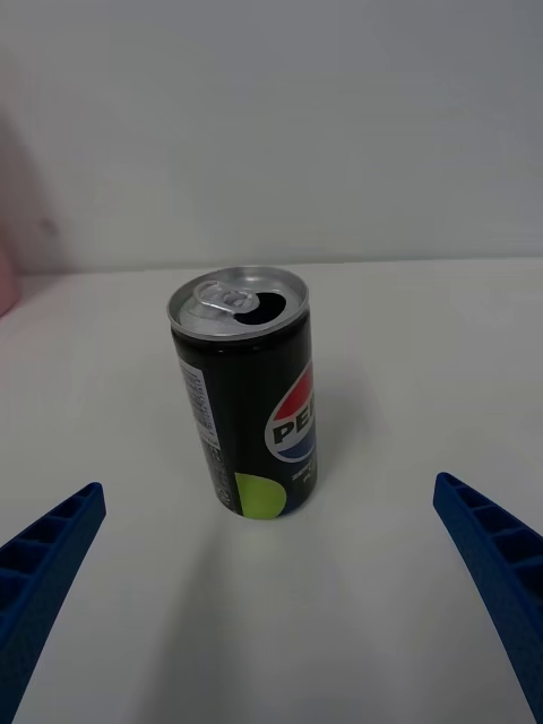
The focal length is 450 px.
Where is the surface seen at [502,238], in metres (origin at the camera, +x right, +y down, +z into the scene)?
(0.211, -0.114, 0.394)

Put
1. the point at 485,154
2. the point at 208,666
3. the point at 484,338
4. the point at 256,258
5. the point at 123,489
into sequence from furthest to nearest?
the point at 256,258 → the point at 485,154 → the point at 484,338 → the point at 123,489 → the point at 208,666

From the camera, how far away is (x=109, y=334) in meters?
0.354

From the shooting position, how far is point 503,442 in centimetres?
22.8

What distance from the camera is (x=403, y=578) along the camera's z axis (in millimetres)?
177

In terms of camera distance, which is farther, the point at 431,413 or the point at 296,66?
the point at 296,66

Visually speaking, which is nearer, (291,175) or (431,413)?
(431,413)

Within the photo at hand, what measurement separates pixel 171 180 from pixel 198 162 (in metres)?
0.031

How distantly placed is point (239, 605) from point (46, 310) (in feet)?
1.066

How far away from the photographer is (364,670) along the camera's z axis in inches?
6.02

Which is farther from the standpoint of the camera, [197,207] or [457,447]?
[197,207]

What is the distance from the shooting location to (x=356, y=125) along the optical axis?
13.87 inches

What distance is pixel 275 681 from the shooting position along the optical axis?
0.501 feet

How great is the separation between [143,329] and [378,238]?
8.87 inches

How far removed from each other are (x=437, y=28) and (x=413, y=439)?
29.1 cm

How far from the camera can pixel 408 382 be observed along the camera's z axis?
0.273m

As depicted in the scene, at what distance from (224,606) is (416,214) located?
13.66 inches

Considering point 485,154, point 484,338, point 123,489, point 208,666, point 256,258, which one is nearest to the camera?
point 208,666

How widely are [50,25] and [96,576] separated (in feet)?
1.275

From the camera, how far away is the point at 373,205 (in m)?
0.389

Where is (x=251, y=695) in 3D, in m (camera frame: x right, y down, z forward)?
(-0.005, 0.113, 0.150)

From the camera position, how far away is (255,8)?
1.030 feet

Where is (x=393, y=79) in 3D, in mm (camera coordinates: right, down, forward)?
(95, -215, 331)
